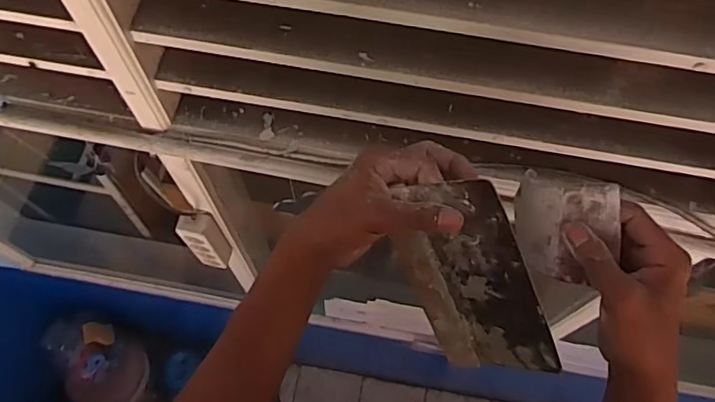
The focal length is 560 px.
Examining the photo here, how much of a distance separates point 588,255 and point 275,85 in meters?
0.410

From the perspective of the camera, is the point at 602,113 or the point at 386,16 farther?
the point at 602,113

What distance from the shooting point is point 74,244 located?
200.3 cm

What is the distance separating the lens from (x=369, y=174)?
44.6 centimetres

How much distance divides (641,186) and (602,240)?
34.5 cm

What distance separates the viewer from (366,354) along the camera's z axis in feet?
8.594

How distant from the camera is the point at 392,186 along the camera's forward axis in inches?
17.88

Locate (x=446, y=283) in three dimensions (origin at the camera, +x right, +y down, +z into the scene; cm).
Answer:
(7.8, 7.2, 48.6)

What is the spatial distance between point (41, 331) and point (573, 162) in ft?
6.506

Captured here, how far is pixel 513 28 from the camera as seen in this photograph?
1.679 feet

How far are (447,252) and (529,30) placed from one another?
220 mm

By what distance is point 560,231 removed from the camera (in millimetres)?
446

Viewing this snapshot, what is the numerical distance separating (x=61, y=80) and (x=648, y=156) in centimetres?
75.4

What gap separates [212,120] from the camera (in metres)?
0.750

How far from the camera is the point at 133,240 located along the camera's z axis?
216.0 cm

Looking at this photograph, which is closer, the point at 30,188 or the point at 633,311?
the point at 633,311

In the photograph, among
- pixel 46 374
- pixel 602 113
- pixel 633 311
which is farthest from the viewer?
pixel 46 374

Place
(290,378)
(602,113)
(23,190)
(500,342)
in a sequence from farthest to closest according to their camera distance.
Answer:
1. (290,378)
2. (23,190)
3. (602,113)
4. (500,342)

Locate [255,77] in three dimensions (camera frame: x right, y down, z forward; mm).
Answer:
(-123, -149, 674)

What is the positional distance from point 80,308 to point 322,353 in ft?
3.493

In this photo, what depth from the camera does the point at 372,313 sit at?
65.98 inches

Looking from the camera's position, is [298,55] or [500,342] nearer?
[500,342]

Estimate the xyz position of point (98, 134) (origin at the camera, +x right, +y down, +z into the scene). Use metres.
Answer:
(-0.340, -0.087, 0.733)
